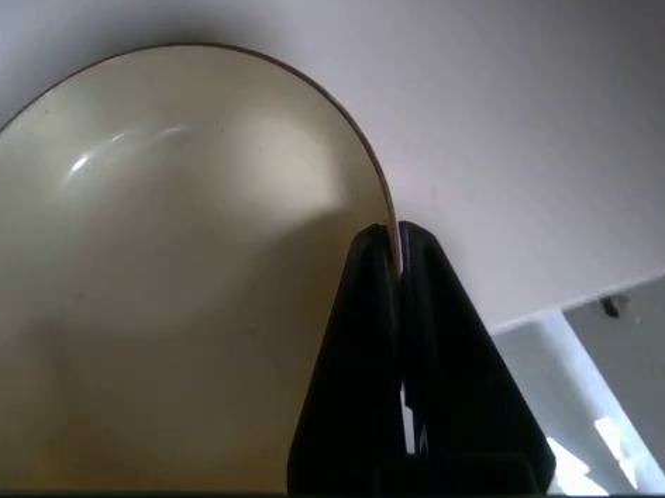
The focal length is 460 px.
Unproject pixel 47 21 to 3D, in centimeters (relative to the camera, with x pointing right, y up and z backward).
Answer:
(-11.5, 9.2, -19.2)

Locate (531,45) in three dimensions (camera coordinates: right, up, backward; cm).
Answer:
(6.6, 6.7, -14.8)

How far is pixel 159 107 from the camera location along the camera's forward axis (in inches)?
6.73

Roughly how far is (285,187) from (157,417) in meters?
0.097

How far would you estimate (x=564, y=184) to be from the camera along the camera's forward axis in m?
0.144

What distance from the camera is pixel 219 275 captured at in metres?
0.175

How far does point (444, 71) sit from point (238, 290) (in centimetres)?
10.6

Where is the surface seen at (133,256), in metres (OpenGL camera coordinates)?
(-0.075, -0.003, -0.180)

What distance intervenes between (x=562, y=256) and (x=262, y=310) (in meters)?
0.104

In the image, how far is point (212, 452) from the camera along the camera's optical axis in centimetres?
16.1

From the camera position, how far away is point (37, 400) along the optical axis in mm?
169

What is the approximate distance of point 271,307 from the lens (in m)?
0.167

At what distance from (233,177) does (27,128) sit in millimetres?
73

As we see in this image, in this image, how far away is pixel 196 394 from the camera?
171mm

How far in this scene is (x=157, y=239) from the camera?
7.07 inches

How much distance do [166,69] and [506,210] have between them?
4.84 inches

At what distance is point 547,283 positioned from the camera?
0.463 feet

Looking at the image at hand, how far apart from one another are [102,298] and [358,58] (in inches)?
5.14
